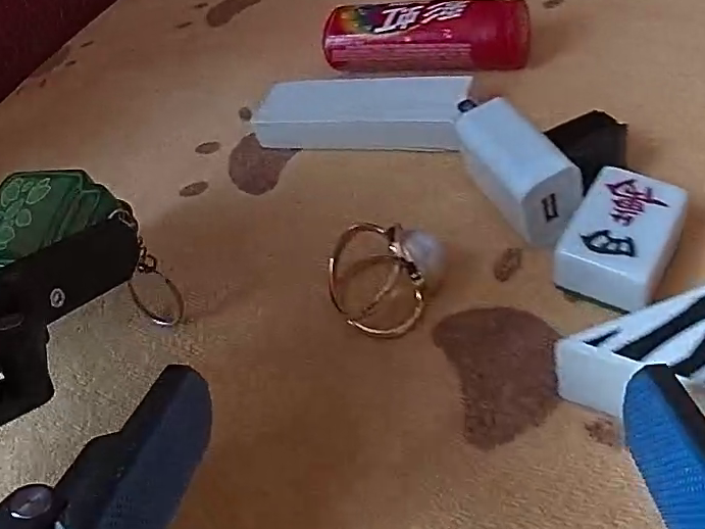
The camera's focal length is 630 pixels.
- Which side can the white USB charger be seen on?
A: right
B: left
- A
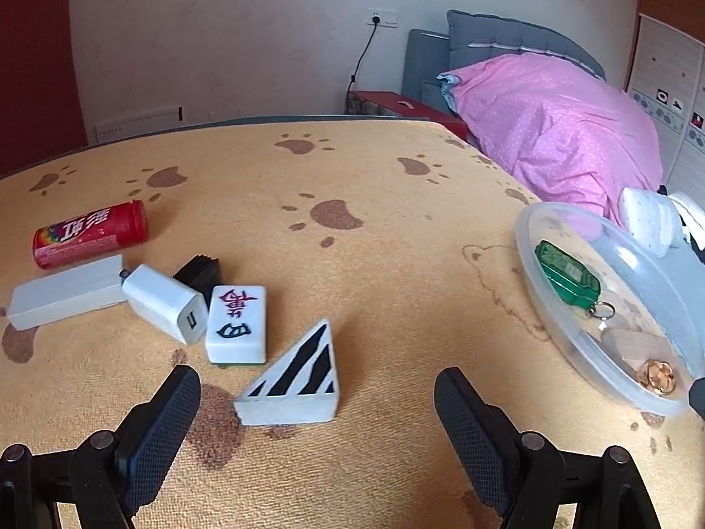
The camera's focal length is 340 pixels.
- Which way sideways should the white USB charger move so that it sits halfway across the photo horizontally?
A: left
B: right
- B
